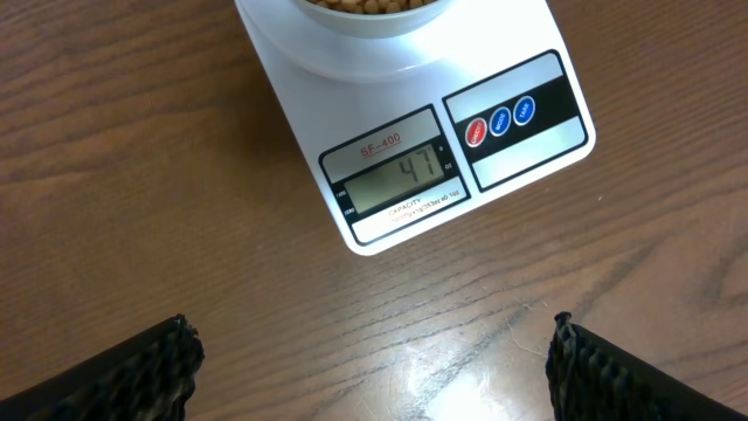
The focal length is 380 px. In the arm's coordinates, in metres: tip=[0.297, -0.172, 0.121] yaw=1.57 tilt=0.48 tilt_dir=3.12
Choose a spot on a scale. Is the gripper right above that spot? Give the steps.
Scale: pixel (408, 95)
Where the gripper would land: (371, 273)
Gap right in the picture ≈ 0.018 m
Gap up in the picture ≈ 0.097 m
Picture right, in the arm's axes = (cos(yaw), sin(yaw)) = (cos(1.57), sin(1.57)) = (0.001, 1.000)
Picture up, in the arm's axes = (-sin(yaw), cos(yaw)) = (-1.000, 0.001)
Move = gap right × picture right + gap up × picture up = 0.018 × (0.001, 1.000) + 0.097 × (-1.000, 0.001) = (-0.097, 0.018) m
Target = tip + move = (0.297, -0.172) + (-0.097, 0.018) = (0.200, -0.154) m
Length of the move = √((-0.097)² + 0.018²) = 0.099 m
Lined up (within 0.02 m)? 0.099 ≥ 0.02, so no
